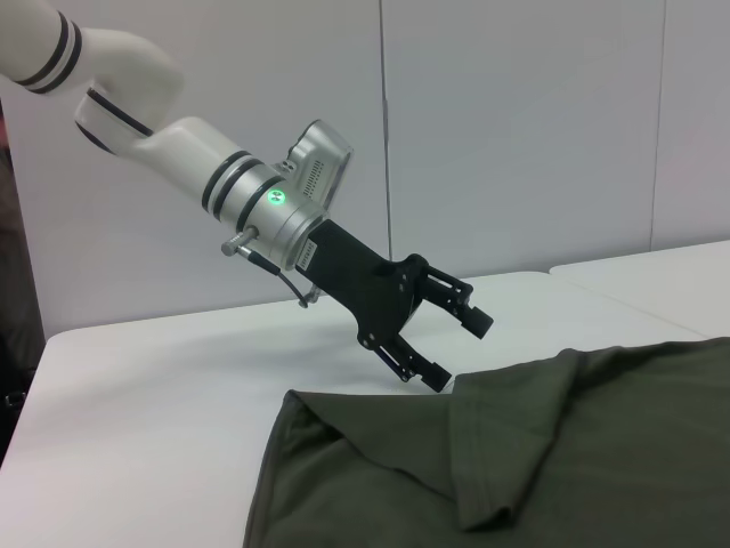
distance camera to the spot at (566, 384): 56 cm.
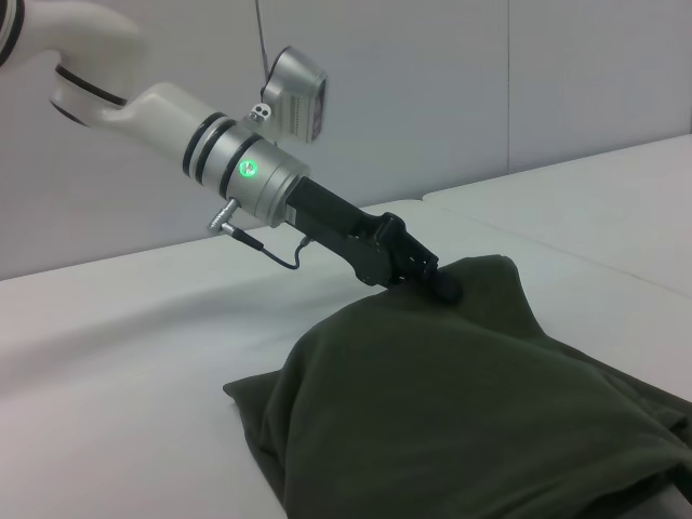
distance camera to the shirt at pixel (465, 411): 37 cm.
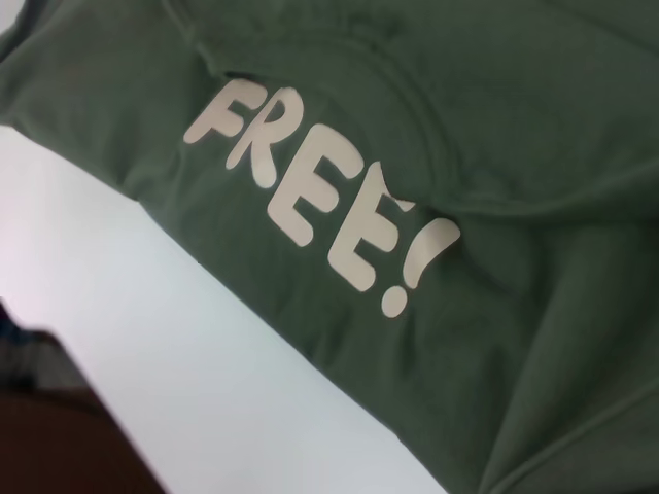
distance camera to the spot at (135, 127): 38 cm.
